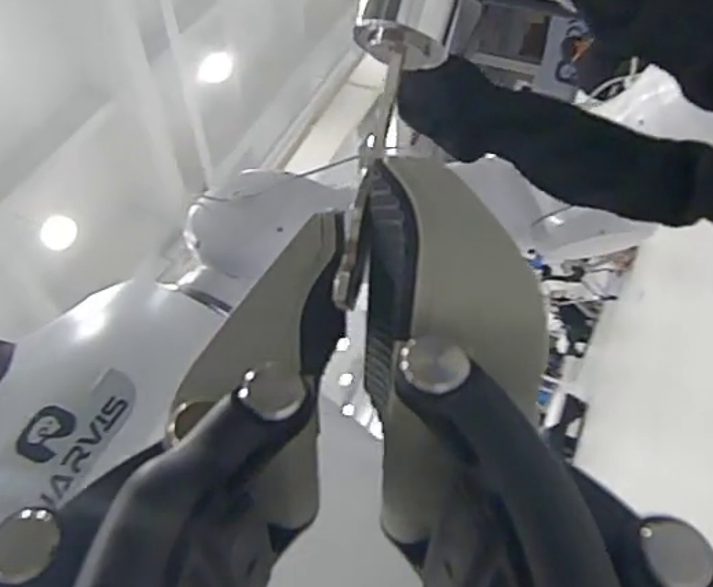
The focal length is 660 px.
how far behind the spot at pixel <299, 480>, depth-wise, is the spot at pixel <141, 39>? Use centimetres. 387.3 centimetres
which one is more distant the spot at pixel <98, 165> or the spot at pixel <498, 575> The spot at pixel <98, 165>
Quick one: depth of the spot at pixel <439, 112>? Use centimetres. 15.5 centimetres
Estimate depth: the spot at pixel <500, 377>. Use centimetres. 9.4 centimetres
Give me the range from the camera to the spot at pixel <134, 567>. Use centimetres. 7.0 centimetres
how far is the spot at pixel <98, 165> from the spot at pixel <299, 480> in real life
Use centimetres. 438.2 centimetres
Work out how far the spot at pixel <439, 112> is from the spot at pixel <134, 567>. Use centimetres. 11.9 centimetres
